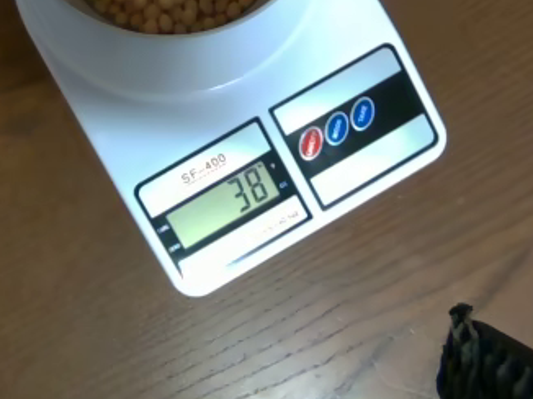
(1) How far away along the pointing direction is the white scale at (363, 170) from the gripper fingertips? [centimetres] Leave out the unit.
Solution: 15.8
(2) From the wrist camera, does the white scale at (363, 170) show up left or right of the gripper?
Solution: right
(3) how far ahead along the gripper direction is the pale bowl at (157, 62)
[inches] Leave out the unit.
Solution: 5.6
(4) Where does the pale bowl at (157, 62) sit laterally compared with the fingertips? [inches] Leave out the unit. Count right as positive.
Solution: -0.6
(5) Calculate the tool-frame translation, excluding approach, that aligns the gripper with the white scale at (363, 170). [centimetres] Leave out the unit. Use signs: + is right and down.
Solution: 8.2, 4.4
